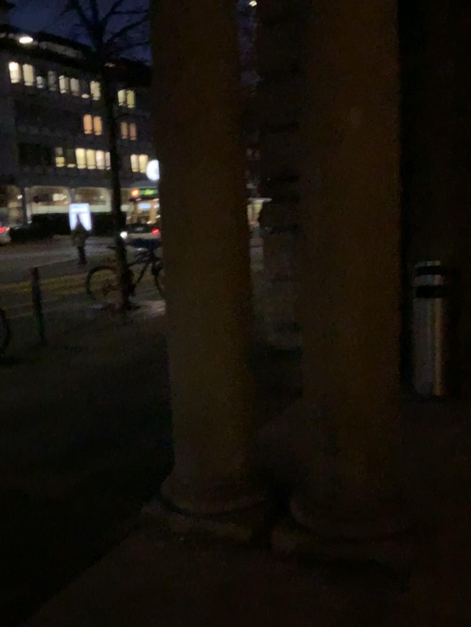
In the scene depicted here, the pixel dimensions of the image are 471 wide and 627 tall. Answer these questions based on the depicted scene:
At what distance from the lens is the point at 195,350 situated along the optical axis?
3.02 metres

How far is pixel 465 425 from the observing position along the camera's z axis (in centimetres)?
423

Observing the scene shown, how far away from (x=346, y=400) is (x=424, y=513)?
32.9 inches

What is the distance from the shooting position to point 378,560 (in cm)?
269

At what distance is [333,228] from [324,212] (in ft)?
0.26

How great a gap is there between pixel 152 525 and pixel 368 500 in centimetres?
103

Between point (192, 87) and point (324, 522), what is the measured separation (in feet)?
6.39

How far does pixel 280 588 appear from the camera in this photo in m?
2.61

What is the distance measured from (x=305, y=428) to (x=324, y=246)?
70.9 inches

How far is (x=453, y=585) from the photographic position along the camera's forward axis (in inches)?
100

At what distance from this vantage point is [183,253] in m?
2.99

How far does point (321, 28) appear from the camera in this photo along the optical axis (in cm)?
261

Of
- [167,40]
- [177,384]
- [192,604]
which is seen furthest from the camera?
[177,384]

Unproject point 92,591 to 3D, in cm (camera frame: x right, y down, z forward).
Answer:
(-57, 111, 266)

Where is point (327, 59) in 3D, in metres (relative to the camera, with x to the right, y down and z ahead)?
(0.36, -0.99, 2.62)

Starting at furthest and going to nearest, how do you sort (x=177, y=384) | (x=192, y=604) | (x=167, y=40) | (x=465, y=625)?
(x=177, y=384), (x=167, y=40), (x=192, y=604), (x=465, y=625)

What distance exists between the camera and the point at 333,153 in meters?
2.64

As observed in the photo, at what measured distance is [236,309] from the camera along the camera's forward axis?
116 inches

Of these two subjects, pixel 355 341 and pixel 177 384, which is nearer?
pixel 355 341

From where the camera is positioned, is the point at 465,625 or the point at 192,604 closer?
the point at 465,625

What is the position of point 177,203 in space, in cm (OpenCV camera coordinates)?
(-26, -48, 296)

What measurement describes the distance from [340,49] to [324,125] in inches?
11.1
